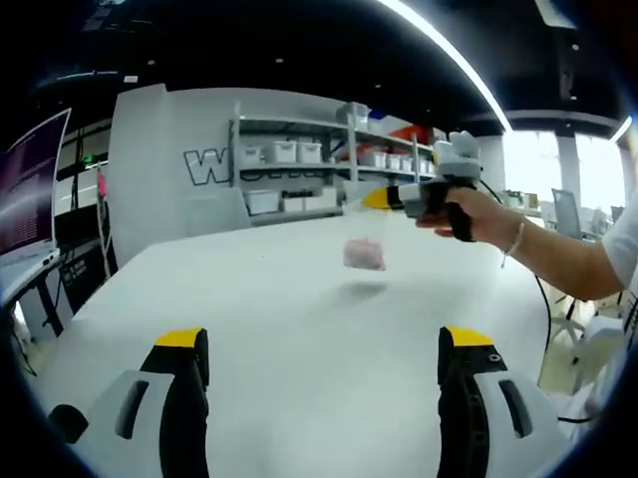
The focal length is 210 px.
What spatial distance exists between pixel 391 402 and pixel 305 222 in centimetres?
115.4

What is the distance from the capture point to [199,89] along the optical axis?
7.144ft

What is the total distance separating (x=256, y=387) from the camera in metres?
0.15

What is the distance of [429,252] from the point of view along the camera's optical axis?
53.0cm

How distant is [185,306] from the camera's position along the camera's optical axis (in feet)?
0.98

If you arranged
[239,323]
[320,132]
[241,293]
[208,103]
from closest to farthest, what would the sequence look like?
1. [239,323]
2. [241,293]
3. [208,103]
4. [320,132]

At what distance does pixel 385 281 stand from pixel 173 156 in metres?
3.13

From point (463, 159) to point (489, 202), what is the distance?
68 millimetres

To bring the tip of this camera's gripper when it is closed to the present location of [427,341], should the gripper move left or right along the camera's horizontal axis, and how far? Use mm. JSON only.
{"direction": "right", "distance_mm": 121}

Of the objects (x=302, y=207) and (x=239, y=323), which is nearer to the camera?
(x=239, y=323)

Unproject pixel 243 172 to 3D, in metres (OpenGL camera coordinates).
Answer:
(-1.164, 0.983, -2.817)

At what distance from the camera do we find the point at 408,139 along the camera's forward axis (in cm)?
473.8

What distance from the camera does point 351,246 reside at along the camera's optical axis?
1.100ft

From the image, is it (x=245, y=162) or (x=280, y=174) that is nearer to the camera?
(x=245, y=162)

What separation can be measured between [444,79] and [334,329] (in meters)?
4.66

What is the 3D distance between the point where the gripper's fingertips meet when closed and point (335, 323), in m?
0.15

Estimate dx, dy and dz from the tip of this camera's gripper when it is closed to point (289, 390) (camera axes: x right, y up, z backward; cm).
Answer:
(-2.8, -8.5, -2.8)

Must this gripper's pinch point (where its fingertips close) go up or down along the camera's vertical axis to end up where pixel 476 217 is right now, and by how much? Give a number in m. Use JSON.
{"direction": "up", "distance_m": 0.080}

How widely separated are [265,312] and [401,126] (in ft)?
18.41

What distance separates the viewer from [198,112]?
89.78 inches

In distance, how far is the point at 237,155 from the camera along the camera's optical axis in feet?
7.10

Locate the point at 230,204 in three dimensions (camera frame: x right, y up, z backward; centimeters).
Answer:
(-66.2, 25.3, -139.0)

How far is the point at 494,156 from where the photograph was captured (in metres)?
4.11

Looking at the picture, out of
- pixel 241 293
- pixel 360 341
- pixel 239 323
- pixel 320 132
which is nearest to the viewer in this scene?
pixel 360 341

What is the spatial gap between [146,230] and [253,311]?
297.8cm

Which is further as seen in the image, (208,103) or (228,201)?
(208,103)

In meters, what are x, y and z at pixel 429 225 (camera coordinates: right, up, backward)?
(0.163, 0.023, -0.297)
